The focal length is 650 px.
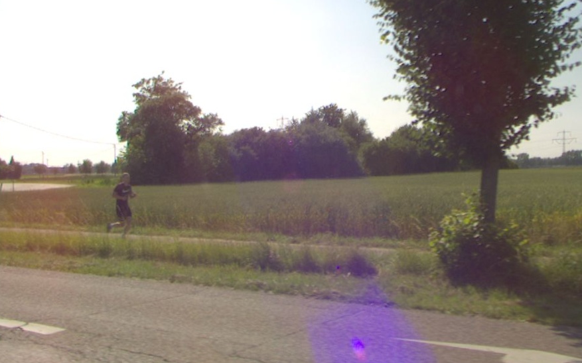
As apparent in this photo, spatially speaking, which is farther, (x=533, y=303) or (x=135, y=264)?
(x=135, y=264)

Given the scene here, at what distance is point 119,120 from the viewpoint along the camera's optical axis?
63894 mm

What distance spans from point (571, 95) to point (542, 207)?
6469mm

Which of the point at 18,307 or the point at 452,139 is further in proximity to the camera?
the point at 452,139

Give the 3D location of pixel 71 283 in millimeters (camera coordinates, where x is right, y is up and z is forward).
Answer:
(-3331, -1487, 9976)

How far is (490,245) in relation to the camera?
9.50m

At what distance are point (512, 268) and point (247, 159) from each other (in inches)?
2247

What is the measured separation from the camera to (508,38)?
31.0ft

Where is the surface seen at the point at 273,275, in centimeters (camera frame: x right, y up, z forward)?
(-28, -151, 1080)

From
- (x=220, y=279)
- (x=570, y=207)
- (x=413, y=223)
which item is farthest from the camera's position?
(x=413, y=223)

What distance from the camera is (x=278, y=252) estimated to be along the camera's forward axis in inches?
491

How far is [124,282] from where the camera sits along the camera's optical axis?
9957 mm

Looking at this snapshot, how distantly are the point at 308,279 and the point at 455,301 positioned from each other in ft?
7.85

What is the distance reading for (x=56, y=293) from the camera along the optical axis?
29.4ft

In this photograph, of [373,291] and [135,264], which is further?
[135,264]

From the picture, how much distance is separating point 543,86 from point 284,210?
10338 millimetres

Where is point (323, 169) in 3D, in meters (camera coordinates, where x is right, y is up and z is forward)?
(3.93, 1.29, 76.85)

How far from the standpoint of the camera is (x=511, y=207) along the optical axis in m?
15.5

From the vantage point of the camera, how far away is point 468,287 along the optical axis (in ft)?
30.7

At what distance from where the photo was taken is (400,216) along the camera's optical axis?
16.8 m

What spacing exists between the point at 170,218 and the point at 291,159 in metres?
50.5

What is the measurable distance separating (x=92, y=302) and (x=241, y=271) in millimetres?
3943

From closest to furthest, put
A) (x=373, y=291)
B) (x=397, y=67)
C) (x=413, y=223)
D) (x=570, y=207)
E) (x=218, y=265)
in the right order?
(x=373, y=291) → (x=397, y=67) → (x=218, y=265) → (x=570, y=207) → (x=413, y=223)
